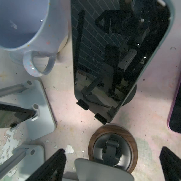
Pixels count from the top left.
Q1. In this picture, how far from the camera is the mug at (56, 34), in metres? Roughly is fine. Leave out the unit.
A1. 0.18

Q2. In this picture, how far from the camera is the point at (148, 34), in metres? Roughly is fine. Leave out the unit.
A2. 0.06

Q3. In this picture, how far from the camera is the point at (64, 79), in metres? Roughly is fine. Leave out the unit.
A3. 0.23

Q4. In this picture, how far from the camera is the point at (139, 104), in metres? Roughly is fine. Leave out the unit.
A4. 0.17

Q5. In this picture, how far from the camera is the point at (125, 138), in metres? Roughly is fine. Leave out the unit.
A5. 0.17

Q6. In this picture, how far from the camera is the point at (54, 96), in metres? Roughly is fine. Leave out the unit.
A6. 0.24

